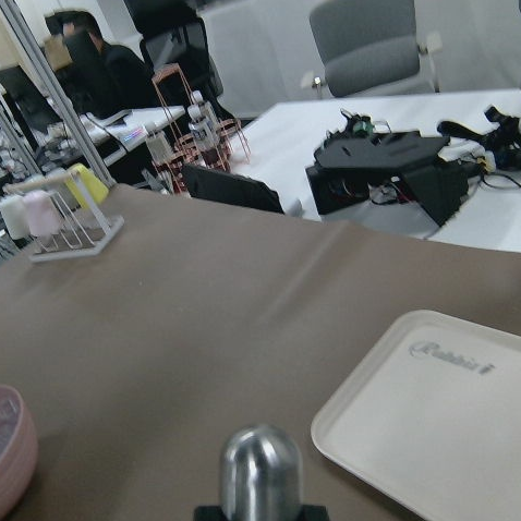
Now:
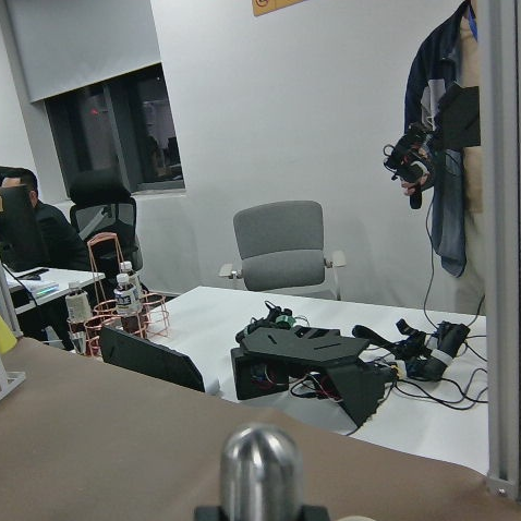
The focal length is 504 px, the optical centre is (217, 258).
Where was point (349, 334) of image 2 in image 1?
[432, 132]
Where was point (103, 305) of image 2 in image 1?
[182, 143]
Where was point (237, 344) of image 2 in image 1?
[313, 162]
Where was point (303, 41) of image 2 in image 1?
out of view
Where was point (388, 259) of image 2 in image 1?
[496, 31]
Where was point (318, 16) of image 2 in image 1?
out of view
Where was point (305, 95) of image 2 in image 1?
out of view
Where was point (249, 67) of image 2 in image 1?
out of view
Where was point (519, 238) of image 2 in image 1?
out of view
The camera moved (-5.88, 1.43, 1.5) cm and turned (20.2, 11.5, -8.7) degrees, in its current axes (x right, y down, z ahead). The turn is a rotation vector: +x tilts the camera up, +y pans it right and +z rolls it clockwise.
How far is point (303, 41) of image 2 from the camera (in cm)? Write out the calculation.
Match in image 1: out of view, so can't triangulate
Estimated depth ≈ 253.6 cm
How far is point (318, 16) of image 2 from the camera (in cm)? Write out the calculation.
Match in image 1: out of view, so can't triangulate
Estimated depth ≈ 244.9 cm
